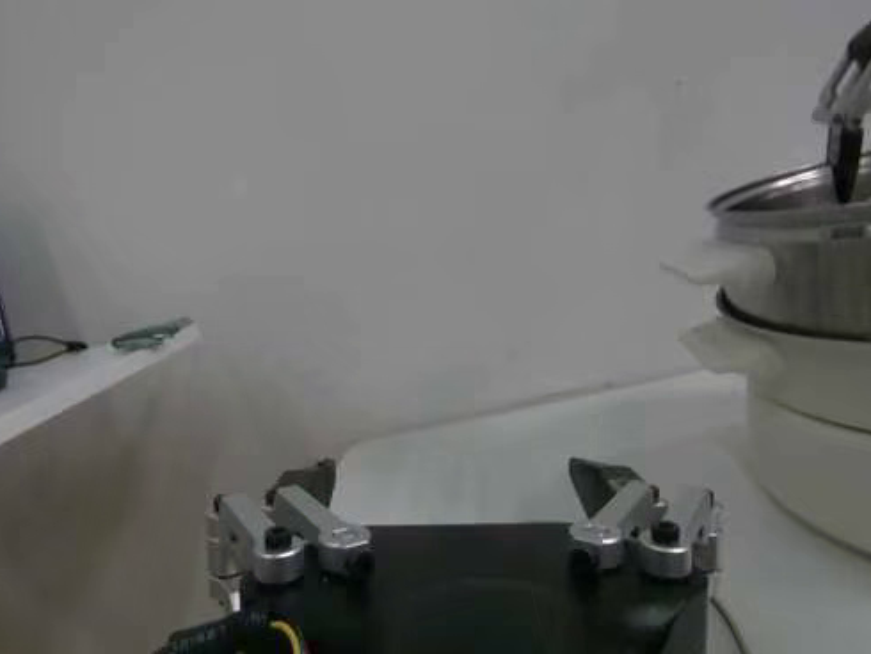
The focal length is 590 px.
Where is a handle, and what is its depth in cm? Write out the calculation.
Location: (724, 345)
Endpoints: (721, 372), (744, 330)
Apparent size = √((744 - 721)² + (372 - 330)²) = 48 px
Real size ≈ 3.2 cm
Depth = focal length · real size / apparent size = 590 · 3.2 / 48 = 39.3 cm
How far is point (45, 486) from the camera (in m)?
0.857
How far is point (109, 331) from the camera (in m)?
0.786
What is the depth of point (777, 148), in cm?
63.4
